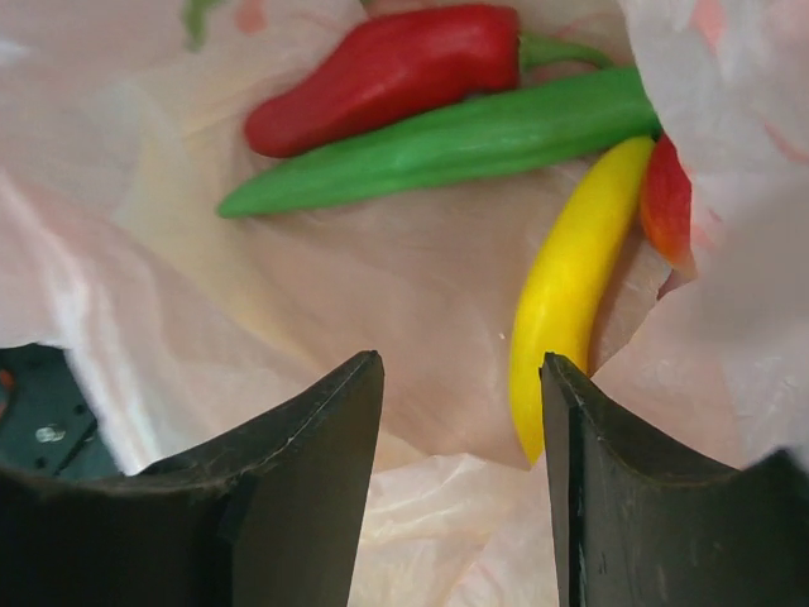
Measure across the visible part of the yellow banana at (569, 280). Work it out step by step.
Physical span ~ 13.2 cm
Edges: (520, 445), (609, 151)
Span in the image = sqrt((609 - 520)**2 + (445 - 151)**2) = 307 px
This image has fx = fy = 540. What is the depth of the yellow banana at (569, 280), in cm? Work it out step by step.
Depth = focal length * physical span / span in the image = 540 * 13.2 / 307 = 23.2 cm
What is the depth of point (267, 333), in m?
0.280
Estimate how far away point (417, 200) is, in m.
0.266
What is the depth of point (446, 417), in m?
0.261
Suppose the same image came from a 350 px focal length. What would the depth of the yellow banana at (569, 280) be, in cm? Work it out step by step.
Depth = focal length * physical span / span in the image = 350 * 13.2 / 307 = 15.0 cm
